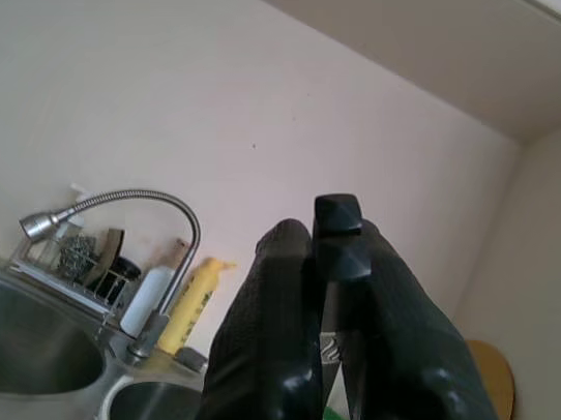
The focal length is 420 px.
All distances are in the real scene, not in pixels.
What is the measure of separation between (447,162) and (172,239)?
617 mm

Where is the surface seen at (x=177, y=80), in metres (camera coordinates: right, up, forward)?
(-0.217, 0.274, 0.882)

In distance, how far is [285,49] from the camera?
3.012 ft

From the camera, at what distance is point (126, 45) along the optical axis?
879 mm

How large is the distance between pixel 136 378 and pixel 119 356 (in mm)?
65

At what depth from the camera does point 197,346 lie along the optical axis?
81.5 centimetres

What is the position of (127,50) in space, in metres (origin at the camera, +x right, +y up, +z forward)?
(-0.322, 0.337, 0.879)

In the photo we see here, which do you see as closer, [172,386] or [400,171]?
[172,386]

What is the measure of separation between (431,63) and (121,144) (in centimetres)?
66.4

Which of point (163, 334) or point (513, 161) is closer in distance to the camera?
point (163, 334)

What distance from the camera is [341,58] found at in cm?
93.4

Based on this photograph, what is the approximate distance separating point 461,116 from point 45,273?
923 mm

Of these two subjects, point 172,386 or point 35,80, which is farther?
point 35,80

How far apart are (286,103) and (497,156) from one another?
495 millimetres

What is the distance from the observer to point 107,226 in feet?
2.765

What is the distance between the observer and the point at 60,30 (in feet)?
2.861

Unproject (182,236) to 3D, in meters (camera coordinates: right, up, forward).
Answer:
(-0.197, -0.053, 0.851)

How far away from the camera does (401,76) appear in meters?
0.942

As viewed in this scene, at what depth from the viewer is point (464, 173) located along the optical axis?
93.0cm

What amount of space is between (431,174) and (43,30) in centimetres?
87.7

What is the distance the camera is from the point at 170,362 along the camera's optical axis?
74.0 centimetres
